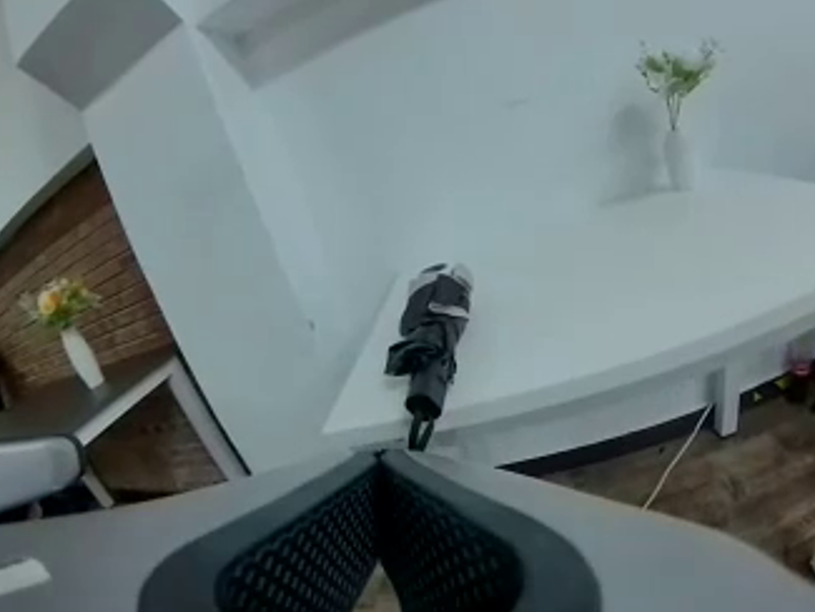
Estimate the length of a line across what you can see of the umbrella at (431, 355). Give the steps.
Real span ≈ 6.9 cm
Opposite edges: (394, 343), (456, 364)
Span in pixels = √((456 − 394)² + (364 − 343)²) = 65 px
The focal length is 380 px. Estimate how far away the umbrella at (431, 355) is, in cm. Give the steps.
Distance = focal length × real span ÷ span in pixels = 380 × 6.9 ÷ 65 = 40.3 cm
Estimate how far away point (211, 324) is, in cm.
90.5
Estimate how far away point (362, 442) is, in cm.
38.6
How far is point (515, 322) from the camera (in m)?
0.476
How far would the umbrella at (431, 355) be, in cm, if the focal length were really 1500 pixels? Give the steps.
Distance = focal length × real span ÷ span in pixels = 1500 × 6.9 ÷ 65 = 159.2 cm
